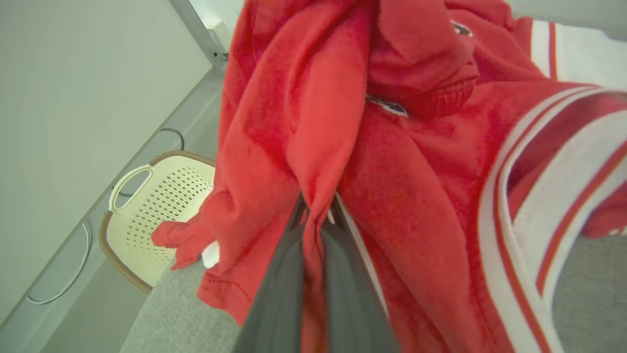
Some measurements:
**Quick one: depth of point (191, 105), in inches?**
32.2 in.

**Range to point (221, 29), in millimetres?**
692 mm.

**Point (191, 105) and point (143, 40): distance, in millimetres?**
249 mm.

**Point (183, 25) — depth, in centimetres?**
65.3 cm.

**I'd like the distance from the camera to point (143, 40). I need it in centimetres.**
59.3 cm.

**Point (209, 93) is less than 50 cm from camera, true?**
Nope.

